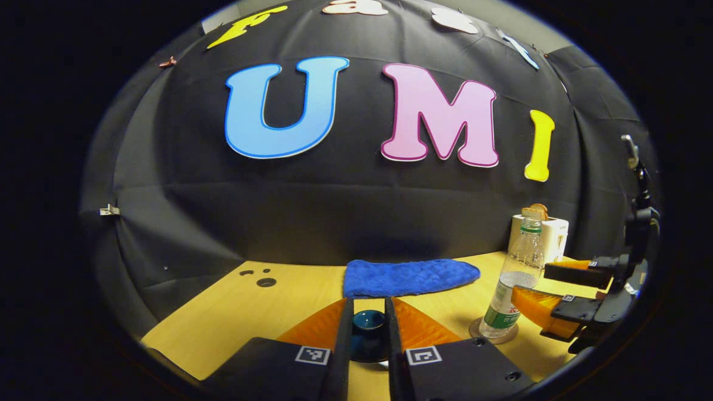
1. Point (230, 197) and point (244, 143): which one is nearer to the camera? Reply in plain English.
Point (244, 143) sits closer.
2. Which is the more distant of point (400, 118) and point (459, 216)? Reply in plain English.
I think point (459, 216).
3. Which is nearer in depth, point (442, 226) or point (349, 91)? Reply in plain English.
Point (349, 91) is in front.
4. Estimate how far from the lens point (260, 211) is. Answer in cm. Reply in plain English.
It's roughly 46.6 centimetres from the lens.
